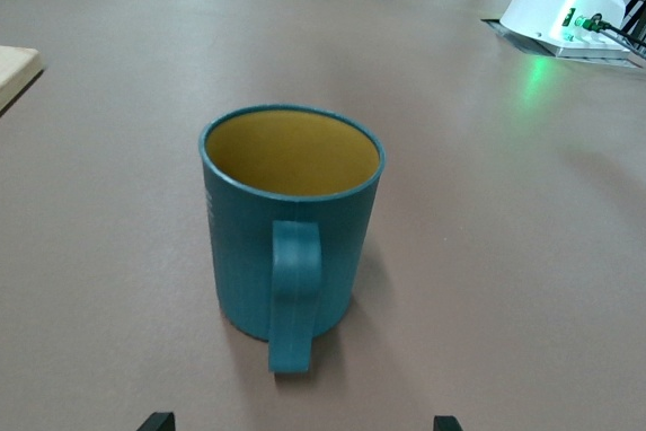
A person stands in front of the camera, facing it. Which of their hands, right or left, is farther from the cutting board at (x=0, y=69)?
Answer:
left
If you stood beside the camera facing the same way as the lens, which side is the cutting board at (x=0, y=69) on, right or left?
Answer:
left
